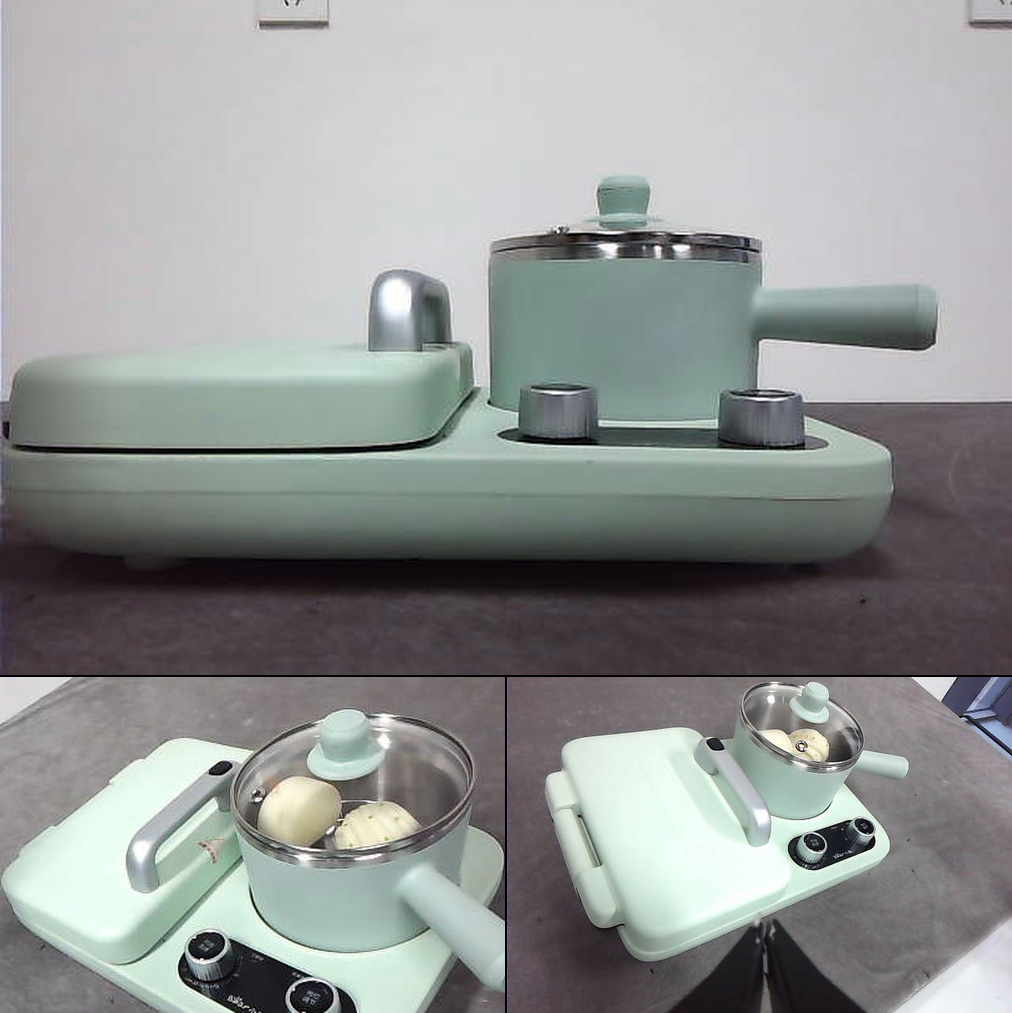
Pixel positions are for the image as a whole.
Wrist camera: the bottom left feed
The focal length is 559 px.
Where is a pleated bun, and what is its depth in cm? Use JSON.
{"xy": [378, 827], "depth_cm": 37.6}
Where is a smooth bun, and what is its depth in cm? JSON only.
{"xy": [298, 809], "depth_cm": 41.3}
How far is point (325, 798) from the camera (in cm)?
42.1
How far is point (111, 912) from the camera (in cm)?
42.3
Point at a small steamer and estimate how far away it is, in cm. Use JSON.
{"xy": [353, 874], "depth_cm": 33.8}
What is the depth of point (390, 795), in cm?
40.6
